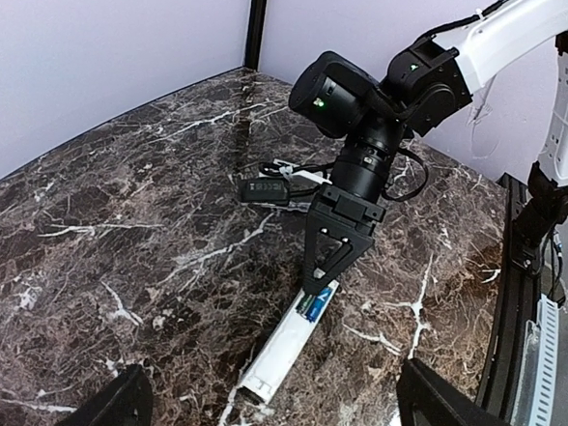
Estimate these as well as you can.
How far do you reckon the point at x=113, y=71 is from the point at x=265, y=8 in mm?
456 millimeters
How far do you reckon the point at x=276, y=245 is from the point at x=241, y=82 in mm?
487 millimeters
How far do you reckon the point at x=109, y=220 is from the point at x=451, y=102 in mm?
412 millimeters
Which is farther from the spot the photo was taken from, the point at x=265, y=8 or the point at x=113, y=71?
the point at x=265, y=8
